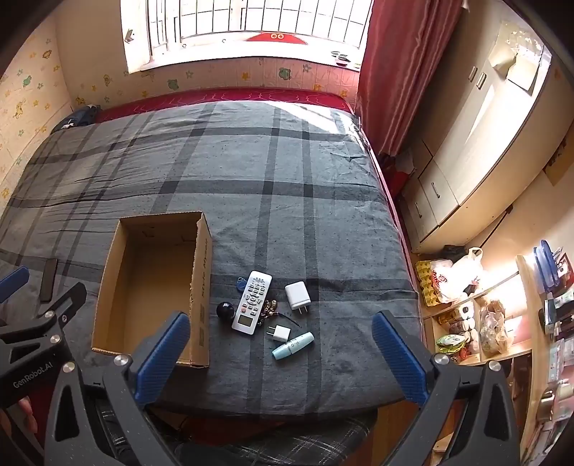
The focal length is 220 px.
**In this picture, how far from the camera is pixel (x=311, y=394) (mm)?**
about 368 millimetres

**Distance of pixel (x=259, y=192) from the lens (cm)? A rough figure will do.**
about 61 centimetres

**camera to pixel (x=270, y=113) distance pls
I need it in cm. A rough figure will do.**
about 81 centimetres

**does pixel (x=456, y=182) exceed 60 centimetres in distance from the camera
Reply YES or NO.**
YES

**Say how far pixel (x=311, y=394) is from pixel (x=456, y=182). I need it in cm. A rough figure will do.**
about 114 centimetres

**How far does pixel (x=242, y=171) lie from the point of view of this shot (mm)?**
about 650 millimetres

